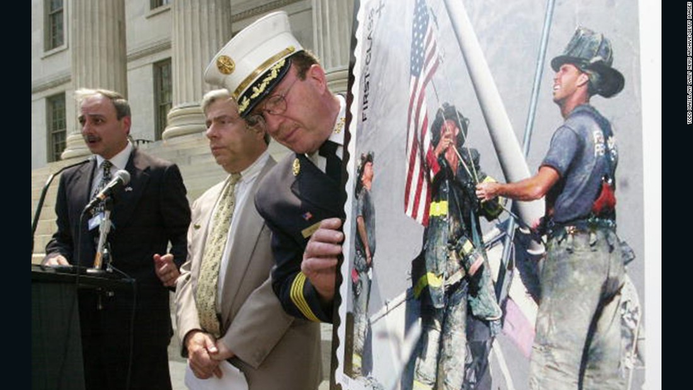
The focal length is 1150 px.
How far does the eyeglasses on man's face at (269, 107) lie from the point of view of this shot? ~246.2 cm
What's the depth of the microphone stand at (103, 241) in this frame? ~378.1 cm
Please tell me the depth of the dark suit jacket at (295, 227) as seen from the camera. ~253.4 cm
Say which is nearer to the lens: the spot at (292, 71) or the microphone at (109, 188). The spot at (292, 71)
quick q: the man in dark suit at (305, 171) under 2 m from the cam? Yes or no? No
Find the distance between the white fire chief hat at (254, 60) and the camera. ~253.6 cm
